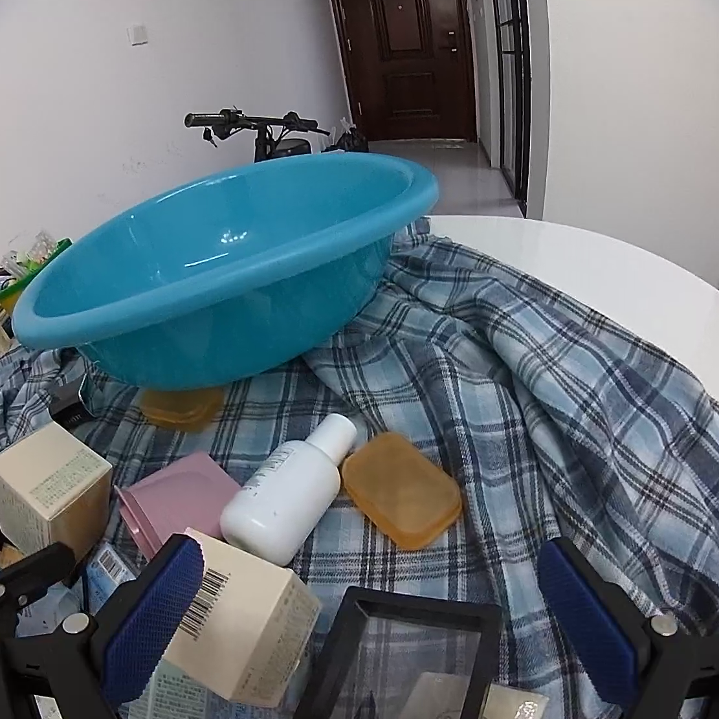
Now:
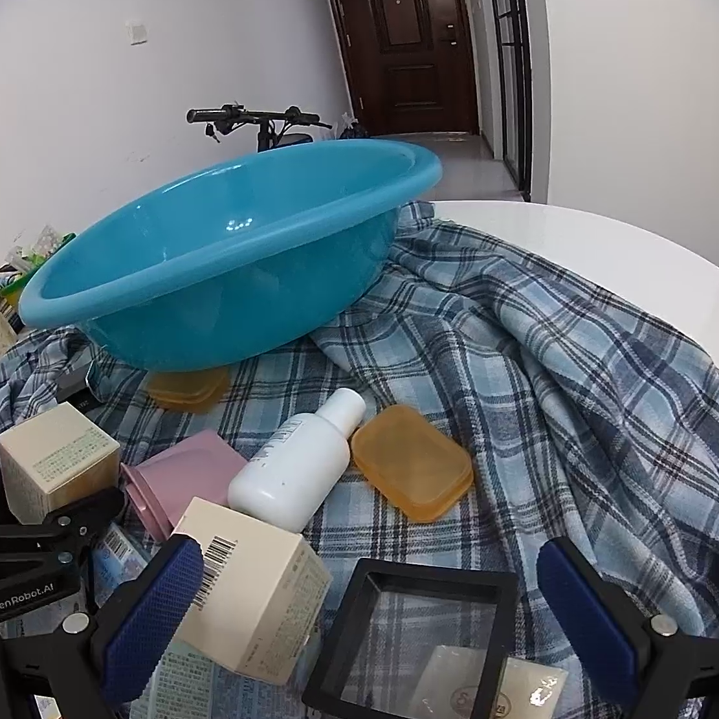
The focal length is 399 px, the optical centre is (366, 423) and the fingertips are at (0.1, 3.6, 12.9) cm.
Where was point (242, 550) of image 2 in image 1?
[235, 583]
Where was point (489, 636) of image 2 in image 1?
[473, 663]
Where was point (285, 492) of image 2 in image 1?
[276, 521]
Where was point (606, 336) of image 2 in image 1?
[598, 363]
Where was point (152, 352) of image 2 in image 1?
[145, 371]
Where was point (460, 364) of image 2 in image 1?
[451, 393]
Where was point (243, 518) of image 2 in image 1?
[235, 550]
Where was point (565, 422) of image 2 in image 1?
[554, 454]
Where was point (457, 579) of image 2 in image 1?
[442, 609]
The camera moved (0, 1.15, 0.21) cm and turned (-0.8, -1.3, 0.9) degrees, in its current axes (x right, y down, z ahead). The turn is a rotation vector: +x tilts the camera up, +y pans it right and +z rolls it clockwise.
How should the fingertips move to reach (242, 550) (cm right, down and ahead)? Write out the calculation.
Same point in image 1: (235, 583)
Lens distortion: too large to triangulate
Depth by eye ≈ 12.3 cm
Right of the camera ≈ -4.1 cm
Down from the camera ≈ 4.2 cm
From the fingertips = (right, down, depth) - fingertips = (-4.1, 4.2, 12.3) - (0.1, 3.6, 12.9) = (-4.2, 0.6, -0.6) cm
Between the fingers? maybe
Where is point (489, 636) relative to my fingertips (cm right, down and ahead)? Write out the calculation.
Same point in image 1: (473, 663)
Lens distortion: too large to triangulate
Depth by eye ≈ 12.2 cm
Right of the camera ≈ 4.4 cm
Down from the camera ≈ 7.5 cm
From the fingertips = (right, down, depth) - fingertips = (4.4, 7.5, 12.2) - (0.1, 3.6, 12.9) = (4.3, 3.9, -0.7) cm
Between the fingers? no
